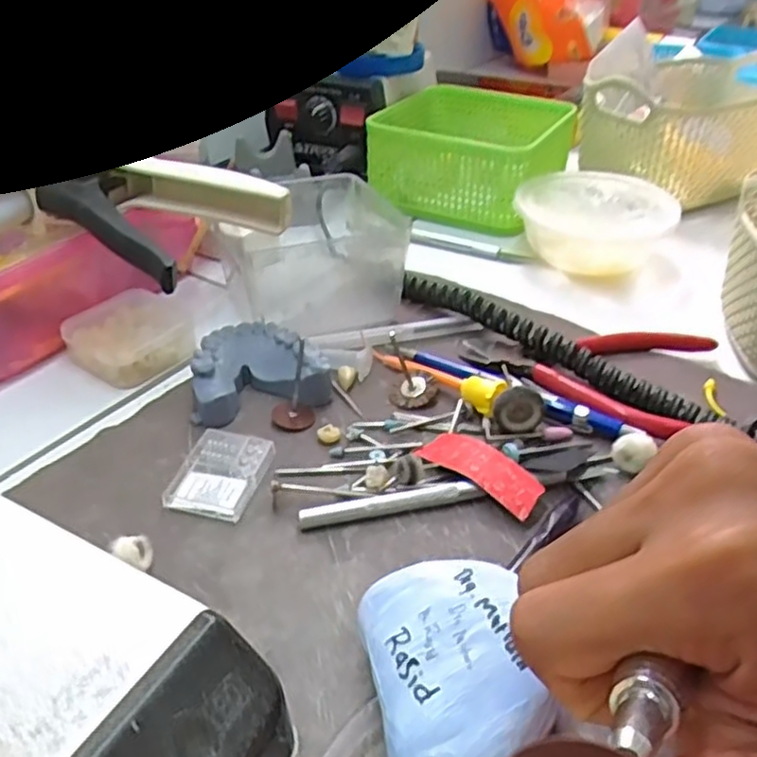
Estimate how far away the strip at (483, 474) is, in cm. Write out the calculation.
Endpoints: (433, 439), (535, 504)
Physical size ≈ 5.2 cm
Apparent size = √((535 - 433)² + (504 - 439)²) = 121 px
Focal length ≈ 720 px
Depth = focal length · physical size / apparent size = 720 · 5.2 / 121 = 30.9 cm
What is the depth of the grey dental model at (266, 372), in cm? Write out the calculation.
Endpoints: (190, 368), (330, 368)
Physical size ≈ 7.0 cm
Apparent size = 330 - 190 = 140 px
Depth = focal length · physical size / apparent size = 720 · 7.0 / 140 = 36.0 cm
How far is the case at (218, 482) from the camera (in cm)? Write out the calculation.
Endpoints: (163, 506), (273, 443)
Physical size ≈ 5.5 cm
Apparent size = √((273 - 163)² + (506 - 443)²) = 127 px
Depth = focal length · physical size / apparent size = 720 · 5.5 / 127 = 31.2 cm
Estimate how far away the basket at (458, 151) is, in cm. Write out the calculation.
Endpoints: (366, 146), (573, 146)
Physical size ≈ 16.3 cm
Apparent size = 573 - 366 = 207 px
Depth = focal length · physical size / apparent size = 720 · 16.3 / 207 = 56.7 cm
